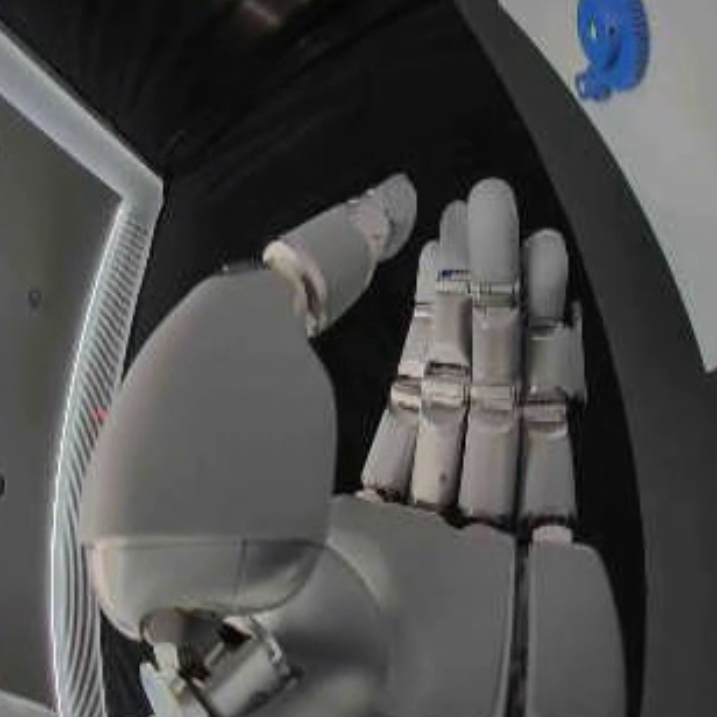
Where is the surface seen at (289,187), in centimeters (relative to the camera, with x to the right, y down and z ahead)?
(-22.3, -44.4, 95.4)

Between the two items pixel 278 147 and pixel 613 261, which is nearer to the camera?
pixel 613 261

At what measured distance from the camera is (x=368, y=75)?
0.886 meters

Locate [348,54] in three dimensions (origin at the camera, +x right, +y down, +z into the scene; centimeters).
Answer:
(-3.3, -90.3, 96.2)

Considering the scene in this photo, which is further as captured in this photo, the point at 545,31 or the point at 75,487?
the point at 75,487

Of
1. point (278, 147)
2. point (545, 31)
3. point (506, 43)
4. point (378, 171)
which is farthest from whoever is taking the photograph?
point (278, 147)

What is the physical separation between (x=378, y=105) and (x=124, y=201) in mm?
1478

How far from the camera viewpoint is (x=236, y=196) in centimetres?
111.3

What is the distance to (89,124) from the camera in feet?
3.902

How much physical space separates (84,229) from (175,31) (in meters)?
0.935

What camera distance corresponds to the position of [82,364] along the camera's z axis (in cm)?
115.8

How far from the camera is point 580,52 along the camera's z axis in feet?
0.494

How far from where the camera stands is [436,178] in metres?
0.697

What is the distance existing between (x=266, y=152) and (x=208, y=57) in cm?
47.4

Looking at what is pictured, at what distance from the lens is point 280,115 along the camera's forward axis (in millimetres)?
1085

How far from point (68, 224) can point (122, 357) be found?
0.638 meters

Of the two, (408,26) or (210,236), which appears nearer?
(408,26)

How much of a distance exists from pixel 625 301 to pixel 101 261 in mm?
1910

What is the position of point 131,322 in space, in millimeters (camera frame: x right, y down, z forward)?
(-1168, -125, 1378)

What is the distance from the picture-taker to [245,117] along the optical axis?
4.041 feet

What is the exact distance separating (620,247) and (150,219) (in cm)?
198.6

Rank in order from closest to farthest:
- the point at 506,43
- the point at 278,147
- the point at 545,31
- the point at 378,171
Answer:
the point at 545,31 → the point at 506,43 → the point at 378,171 → the point at 278,147

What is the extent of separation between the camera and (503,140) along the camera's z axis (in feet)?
2.052
